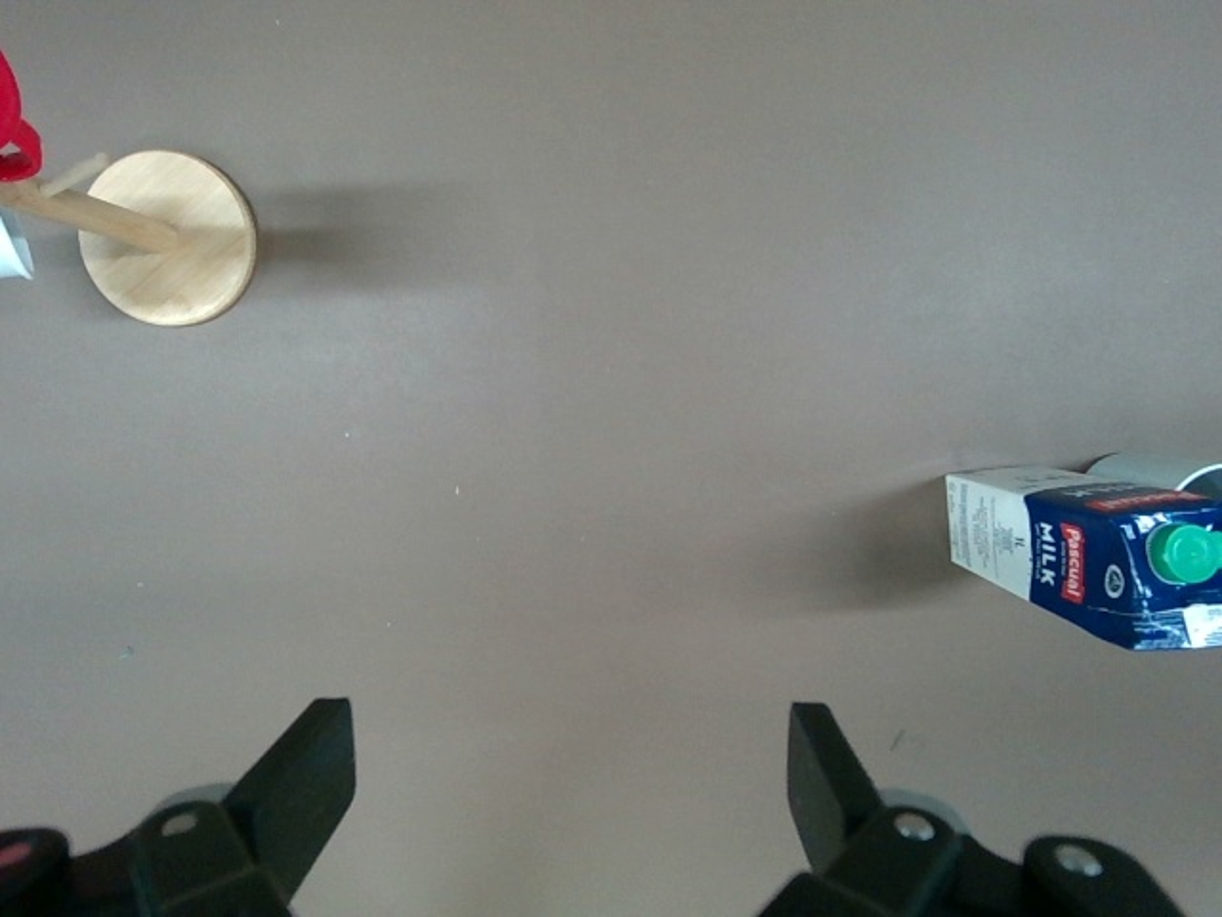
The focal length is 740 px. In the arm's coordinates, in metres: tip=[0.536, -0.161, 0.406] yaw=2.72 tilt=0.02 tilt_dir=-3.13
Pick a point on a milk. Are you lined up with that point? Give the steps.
Milk: at (1096, 566)
Spot straight below the gripper: (597, 504)
Error right in the picture ≈ 0.279 m
Error up in the picture ≈ -0.017 m
Picture right, in the arm's axes = (cos(yaw), sin(yaw)) = (cos(2.72), sin(2.72)) = (-0.912, 0.409)
Picture up, in the arm's axes = (-sin(yaw), cos(yaw)) = (-0.409, -0.912)
Move = error right × picture right + error up × picture up = 0.279 × (-0.912, 0.409) + (-0.017) × (-0.409, -0.912) = (-0.247, 0.130) m
Target = tip + move = (0.536, -0.161) + (-0.247, 0.130) = (0.289, -0.031) m
Distance to move = √((-0.247)² + 0.130²) = 0.279 m
Lined up (within 0.02 m)? 0.279 ≥ 0.02, so no
